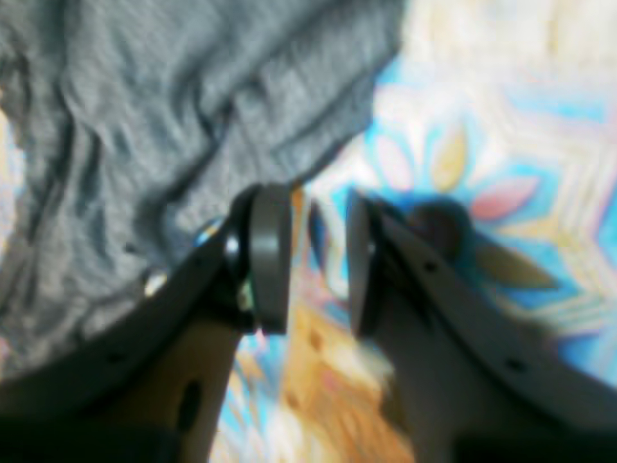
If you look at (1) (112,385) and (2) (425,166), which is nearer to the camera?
(1) (112,385)

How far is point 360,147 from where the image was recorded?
0.140 metres

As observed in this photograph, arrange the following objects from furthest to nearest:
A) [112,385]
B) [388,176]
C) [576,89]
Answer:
[388,176] → [576,89] → [112,385]

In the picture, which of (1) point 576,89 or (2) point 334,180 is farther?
(2) point 334,180

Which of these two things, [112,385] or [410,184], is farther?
[410,184]

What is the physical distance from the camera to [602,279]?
0.096 metres

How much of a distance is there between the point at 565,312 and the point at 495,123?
0.200ft

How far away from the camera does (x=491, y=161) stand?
0.367ft

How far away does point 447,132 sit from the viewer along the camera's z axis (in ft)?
0.392

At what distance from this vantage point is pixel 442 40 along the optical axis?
11.7 centimetres

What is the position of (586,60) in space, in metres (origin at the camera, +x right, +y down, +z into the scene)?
(0.076, -0.047, 0.095)

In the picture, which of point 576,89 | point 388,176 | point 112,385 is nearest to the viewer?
point 112,385

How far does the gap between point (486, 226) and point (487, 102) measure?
39 millimetres

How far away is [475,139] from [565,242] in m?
0.041

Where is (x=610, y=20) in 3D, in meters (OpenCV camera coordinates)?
(0.080, -0.055, 0.091)

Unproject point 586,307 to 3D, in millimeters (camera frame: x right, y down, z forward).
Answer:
(80, 22, 99)

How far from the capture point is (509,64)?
0.349ft

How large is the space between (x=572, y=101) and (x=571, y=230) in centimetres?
3.6

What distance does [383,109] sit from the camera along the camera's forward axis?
13.2 cm

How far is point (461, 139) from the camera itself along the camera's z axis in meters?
0.117

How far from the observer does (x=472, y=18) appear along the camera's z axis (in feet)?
0.366

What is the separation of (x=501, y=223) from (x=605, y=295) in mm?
33

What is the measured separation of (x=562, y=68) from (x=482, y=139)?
0.027 metres
